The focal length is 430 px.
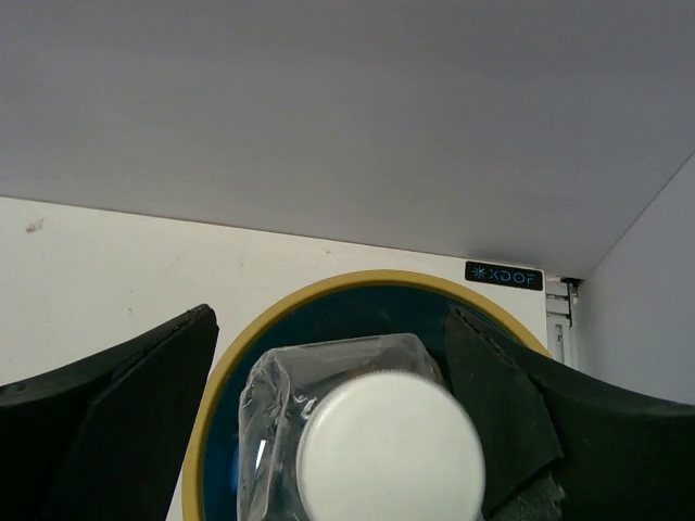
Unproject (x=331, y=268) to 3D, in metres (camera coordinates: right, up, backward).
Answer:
(-0.024, -0.002, -0.643)

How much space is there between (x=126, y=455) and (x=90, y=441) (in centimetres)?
1.5

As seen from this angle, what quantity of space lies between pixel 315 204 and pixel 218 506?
411 mm

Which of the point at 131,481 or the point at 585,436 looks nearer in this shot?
the point at 585,436

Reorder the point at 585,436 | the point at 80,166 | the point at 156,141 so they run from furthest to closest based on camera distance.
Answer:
the point at 80,166
the point at 156,141
the point at 585,436

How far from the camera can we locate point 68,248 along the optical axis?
0.690 meters

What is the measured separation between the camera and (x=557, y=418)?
0.227 ft

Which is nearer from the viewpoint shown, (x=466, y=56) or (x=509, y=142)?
(x=466, y=56)

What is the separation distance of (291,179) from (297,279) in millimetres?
152

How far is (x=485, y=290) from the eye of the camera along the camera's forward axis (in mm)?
613

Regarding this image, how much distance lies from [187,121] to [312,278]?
0.270 metres

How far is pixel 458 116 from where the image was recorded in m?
0.435

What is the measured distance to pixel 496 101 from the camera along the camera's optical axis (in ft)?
1.351

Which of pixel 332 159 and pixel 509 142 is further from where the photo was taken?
pixel 332 159

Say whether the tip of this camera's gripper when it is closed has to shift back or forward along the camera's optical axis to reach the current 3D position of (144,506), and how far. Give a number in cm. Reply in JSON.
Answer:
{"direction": "back", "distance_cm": 5.2}

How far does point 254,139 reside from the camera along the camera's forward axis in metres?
0.521

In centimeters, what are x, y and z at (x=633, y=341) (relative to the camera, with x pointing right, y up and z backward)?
(31.6, -8.2, -46.5)

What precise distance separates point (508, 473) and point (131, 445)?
81 millimetres

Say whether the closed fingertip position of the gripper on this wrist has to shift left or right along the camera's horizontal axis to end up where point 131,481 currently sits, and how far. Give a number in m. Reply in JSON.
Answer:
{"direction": "left", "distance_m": 0.041}

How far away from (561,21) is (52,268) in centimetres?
75.1

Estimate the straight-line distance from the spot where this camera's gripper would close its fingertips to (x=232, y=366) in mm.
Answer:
170

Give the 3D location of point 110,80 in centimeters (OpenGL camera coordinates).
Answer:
(-27.5, 21.6, -48.7)

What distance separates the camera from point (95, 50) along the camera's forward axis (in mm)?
455

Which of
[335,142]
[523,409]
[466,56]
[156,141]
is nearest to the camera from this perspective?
[523,409]

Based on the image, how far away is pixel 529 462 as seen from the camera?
0.080 m

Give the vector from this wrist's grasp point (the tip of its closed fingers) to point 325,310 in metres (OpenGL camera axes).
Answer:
(-0.011, -0.018, -0.183)

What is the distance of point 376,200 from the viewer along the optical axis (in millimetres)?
569
